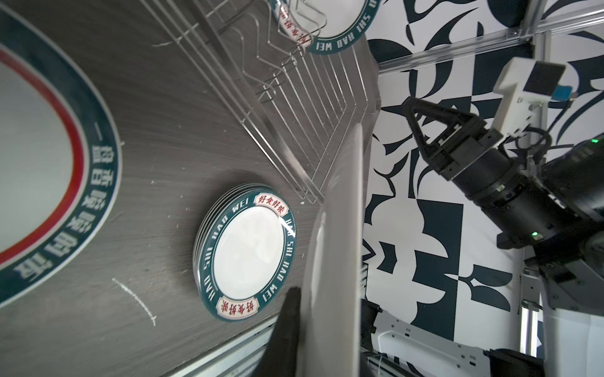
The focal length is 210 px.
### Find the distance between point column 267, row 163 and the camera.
~38.3 cm.

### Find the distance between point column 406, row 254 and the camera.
~74.3 cm.

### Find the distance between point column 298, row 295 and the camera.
~8.4 cm.

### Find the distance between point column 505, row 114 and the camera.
~23.4 cm.

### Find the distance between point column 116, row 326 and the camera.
~22.7 cm.

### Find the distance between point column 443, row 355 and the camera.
~38.4 cm.

